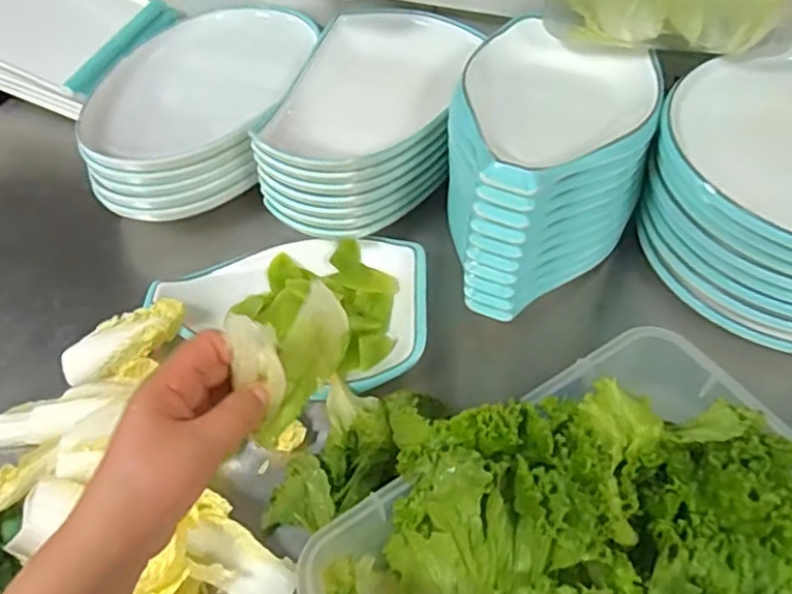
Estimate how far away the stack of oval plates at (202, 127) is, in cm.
76.4
